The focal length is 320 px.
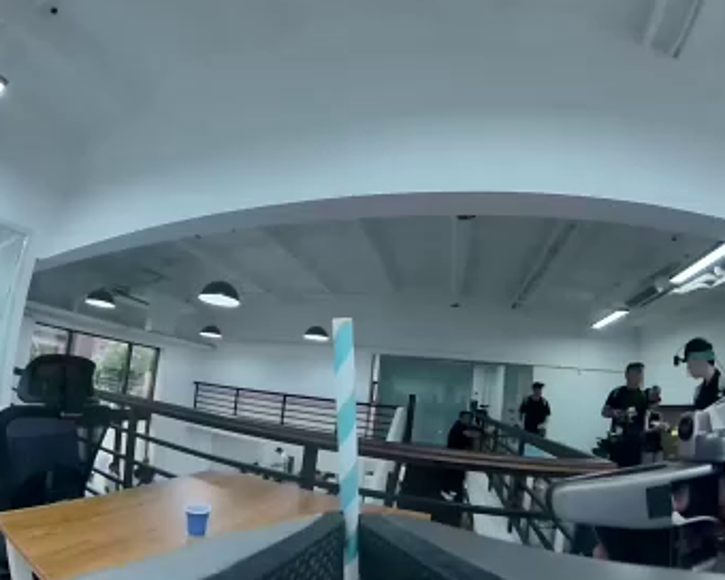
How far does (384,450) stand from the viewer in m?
1.257

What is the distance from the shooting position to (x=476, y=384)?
6.221 m

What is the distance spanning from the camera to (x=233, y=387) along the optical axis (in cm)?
717.6

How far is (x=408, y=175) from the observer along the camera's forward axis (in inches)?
63.05

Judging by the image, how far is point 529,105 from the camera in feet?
5.157

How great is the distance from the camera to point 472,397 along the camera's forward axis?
615.7 cm

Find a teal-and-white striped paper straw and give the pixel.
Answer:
(342, 412)

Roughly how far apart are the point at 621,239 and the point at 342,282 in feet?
16.155

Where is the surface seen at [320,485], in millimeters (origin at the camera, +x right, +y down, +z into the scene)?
(-194, 911, 1317)

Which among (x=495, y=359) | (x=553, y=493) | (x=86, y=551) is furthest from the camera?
(x=495, y=359)

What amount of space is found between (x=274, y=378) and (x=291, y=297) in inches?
76.58

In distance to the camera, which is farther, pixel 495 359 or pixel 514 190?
pixel 495 359

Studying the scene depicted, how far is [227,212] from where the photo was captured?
186.8cm

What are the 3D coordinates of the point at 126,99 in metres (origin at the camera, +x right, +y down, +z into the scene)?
(-2.213, -1.967, 2.581)

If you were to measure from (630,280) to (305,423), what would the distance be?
22.653ft

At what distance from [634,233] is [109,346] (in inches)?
358.75

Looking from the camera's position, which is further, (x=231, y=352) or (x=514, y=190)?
(x=231, y=352)

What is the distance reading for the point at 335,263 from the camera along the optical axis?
6.017 m
